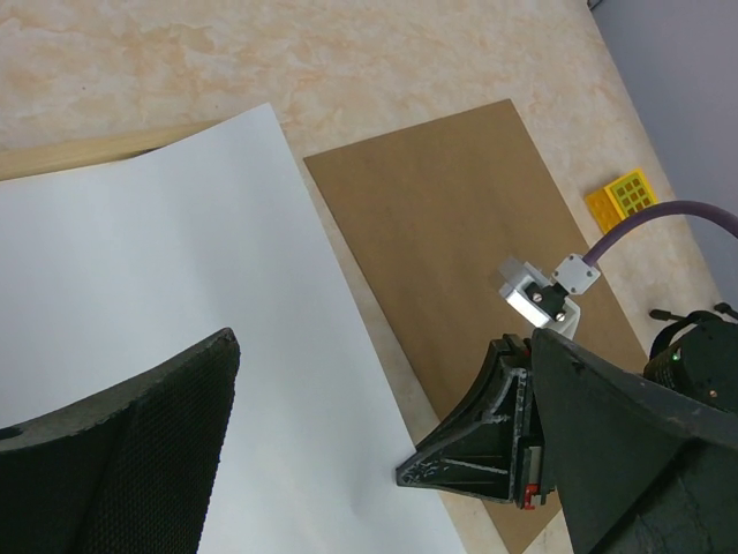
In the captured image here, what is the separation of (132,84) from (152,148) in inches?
2.25

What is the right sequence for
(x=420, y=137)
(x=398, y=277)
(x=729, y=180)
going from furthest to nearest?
(x=729, y=180), (x=420, y=137), (x=398, y=277)

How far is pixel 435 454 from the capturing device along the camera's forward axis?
1.122 ft

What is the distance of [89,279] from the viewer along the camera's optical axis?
0.345m

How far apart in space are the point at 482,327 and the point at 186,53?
36.5 cm

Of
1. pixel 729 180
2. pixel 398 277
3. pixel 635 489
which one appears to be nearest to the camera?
pixel 635 489

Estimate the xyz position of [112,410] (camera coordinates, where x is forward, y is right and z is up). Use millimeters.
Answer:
(87, -44, -23)

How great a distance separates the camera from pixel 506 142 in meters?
0.586

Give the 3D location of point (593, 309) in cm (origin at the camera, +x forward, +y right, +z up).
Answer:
(57.6, 26.4, -3.9)

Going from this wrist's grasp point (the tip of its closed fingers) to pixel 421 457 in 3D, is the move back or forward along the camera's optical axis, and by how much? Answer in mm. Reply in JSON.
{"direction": "forward", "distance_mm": 196}

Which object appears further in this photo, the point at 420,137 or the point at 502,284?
the point at 420,137

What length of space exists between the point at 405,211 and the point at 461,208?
72mm

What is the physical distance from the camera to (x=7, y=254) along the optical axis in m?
0.326

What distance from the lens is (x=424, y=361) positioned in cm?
44.9

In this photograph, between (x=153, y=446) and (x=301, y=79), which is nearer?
(x=153, y=446)

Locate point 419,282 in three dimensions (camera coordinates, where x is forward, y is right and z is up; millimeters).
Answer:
(471, 48, -5)

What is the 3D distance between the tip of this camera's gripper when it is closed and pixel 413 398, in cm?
30.0

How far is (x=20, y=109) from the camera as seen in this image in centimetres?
35.4

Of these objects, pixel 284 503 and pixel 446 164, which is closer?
pixel 284 503

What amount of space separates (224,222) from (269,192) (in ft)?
0.158

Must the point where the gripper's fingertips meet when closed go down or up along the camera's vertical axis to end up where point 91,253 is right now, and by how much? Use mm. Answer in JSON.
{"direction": "up", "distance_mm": 36}

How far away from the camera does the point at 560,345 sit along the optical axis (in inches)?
4.93

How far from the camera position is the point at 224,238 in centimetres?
39.6

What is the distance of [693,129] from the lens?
74.7cm

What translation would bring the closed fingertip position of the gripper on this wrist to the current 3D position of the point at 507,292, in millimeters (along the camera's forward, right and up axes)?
(163, 83, 9)

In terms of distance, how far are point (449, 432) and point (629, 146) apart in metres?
0.576

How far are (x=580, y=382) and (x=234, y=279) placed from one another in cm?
32.0
